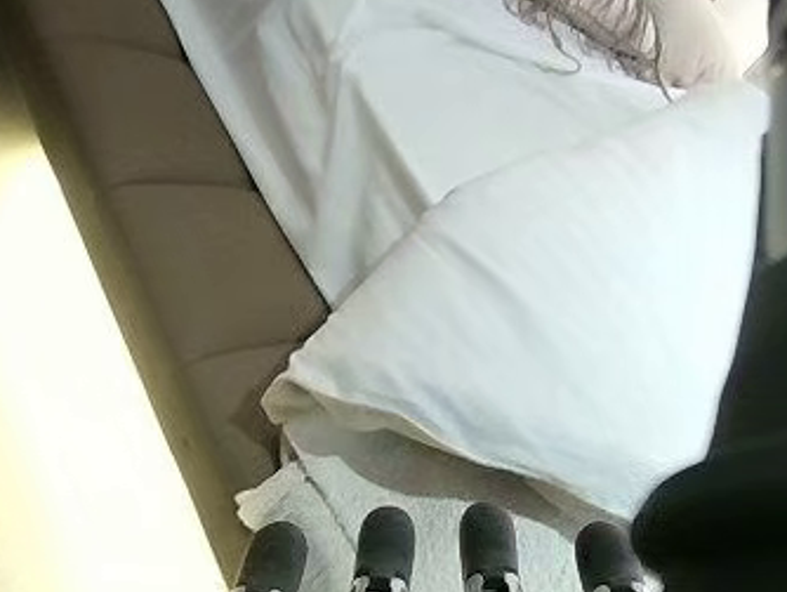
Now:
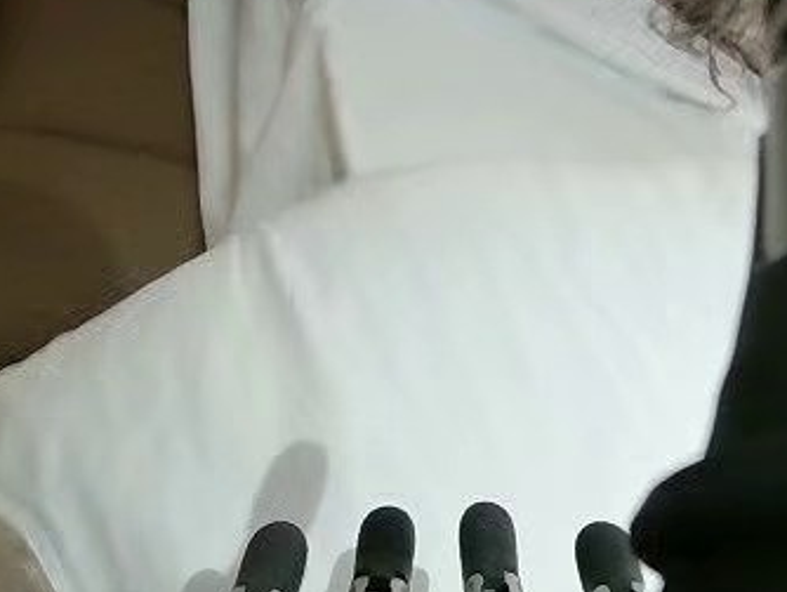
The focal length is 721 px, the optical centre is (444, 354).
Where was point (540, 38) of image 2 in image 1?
[463, 47]
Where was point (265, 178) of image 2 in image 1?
[336, 192]
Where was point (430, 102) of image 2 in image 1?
[434, 118]
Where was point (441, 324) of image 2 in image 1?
[558, 268]
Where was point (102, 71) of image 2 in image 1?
[157, 124]
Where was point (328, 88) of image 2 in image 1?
[375, 121]
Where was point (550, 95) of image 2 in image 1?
[487, 92]
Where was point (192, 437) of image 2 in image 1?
[466, 354]
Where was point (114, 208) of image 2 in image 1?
[222, 233]
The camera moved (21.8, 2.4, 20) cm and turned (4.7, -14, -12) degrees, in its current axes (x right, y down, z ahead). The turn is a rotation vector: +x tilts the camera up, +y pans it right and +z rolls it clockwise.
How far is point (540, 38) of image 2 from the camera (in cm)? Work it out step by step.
In image 1: (463, 47)
Lens distortion: small
With the camera's turn undone = (463, 47) rotated by (-4.7, 14, 12) degrees = (699, 131)
Disparity in x = 699 - 540 = 159 px
Pixels from centre = 699 - 444 = 255 px
Depth = (focal length * move right - pixels from centre * move ahead) / disparity = (721 * 21.8 - 255 * 20) / 159 = (15717.8 - 5100) / 159 = 10617.8 / 159 = 66.8 cm
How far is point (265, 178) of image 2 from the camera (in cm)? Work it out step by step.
In image 1: (336, 192)
Lens distortion: small
With the camera's turn undone = (336, 192) rotated by (-4.7, 14, 12) degrees = (542, 253)
Disparity in x = 542 - 265 = 277 px
Pixels from centre = 542 - 444 = 98 px
Depth = (focal length * move right - pixels from centre * move ahead) / disparity = (721 * 21.8 - 98 * 20) / 277 = (15717.8 - 1960) / 277 = 13757.8 / 277 = 49.7 cm
